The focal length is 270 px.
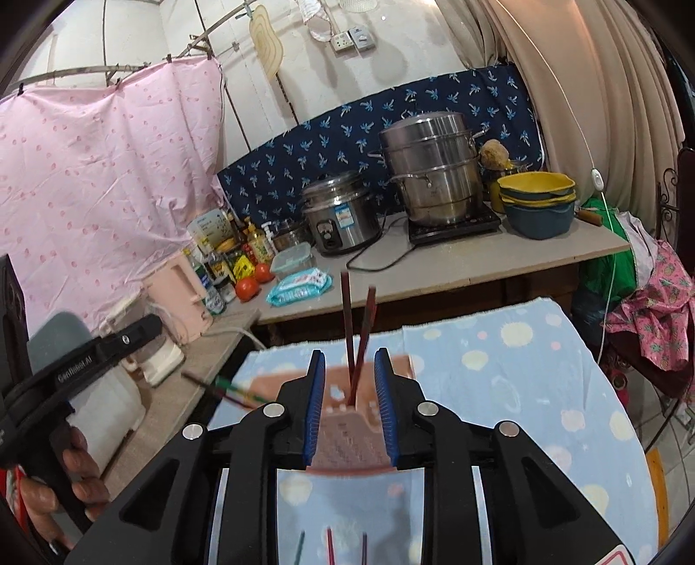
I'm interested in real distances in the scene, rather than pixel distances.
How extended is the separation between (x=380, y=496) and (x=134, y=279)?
36.76 inches

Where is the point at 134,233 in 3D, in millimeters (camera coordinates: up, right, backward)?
(205, -745, -696)

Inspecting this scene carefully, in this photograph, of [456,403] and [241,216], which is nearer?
[456,403]

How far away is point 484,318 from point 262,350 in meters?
0.521

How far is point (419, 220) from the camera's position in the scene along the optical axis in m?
0.777

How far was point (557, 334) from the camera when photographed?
35.5 cm

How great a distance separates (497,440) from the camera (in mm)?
59

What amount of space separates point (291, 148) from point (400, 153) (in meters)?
0.572

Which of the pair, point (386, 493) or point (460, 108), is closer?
point (386, 493)

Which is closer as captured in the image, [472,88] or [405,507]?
[405,507]

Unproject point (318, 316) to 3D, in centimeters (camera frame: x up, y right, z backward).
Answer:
(-7.4, -9.5, -81.5)

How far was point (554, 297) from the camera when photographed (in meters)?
0.647

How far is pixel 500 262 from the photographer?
55.9 centimetres

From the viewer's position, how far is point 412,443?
0.219 feet

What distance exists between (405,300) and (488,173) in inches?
21.06

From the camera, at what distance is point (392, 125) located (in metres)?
0.653

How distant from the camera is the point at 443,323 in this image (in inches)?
19.57
